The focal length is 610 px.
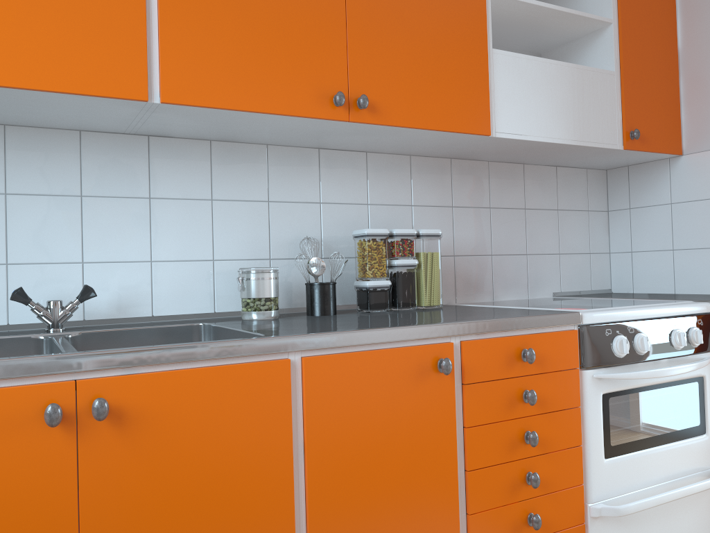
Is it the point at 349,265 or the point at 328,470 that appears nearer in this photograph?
the point at 328,470

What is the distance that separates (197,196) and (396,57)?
28.5 inches

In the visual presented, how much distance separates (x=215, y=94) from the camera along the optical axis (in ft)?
5.05

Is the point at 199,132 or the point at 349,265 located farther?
the point at 349,265

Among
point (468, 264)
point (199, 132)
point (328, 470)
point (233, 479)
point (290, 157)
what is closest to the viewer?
point (233, 479)

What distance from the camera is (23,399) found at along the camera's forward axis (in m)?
1.04

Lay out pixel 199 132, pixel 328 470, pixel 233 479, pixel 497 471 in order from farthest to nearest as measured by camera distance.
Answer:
pixel 199 132 → pixel 497 471 → pixel 328 470 → pixel 233 479

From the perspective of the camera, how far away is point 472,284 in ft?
7.77

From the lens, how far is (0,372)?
103 centimetres

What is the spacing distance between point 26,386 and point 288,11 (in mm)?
1134

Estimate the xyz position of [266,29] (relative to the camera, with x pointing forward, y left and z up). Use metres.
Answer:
(1.61, 0.18, 0.60)

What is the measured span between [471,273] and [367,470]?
3.89ft

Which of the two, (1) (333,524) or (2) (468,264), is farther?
(2) (468,264)

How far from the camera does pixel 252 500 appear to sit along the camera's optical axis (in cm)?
123

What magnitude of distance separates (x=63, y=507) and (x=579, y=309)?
1.42m

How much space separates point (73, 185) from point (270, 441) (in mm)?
951

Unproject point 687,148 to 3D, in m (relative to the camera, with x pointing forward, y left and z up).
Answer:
(2.42, -1.38, 0.44)

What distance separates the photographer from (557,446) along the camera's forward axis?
5.33ft

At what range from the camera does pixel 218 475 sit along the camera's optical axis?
119 cm

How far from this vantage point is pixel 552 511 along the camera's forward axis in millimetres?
1607

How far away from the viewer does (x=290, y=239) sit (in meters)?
2.01

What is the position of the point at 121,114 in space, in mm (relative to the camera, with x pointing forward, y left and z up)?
(1571, 549, 372)

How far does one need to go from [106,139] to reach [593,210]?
2.03m
